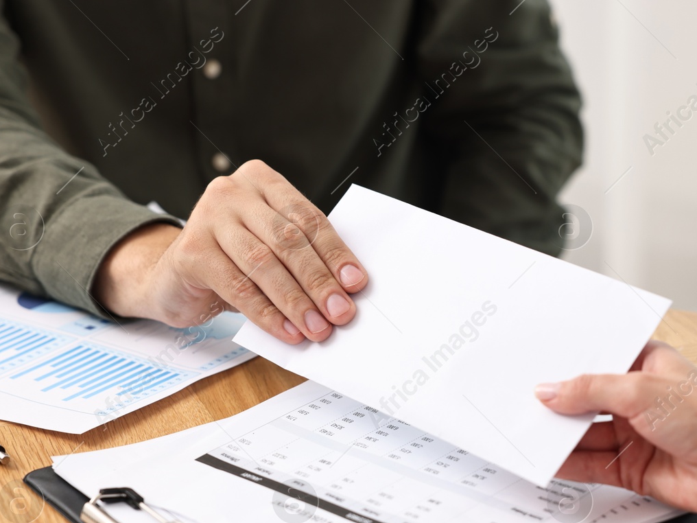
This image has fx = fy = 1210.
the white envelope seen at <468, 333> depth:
608 mm
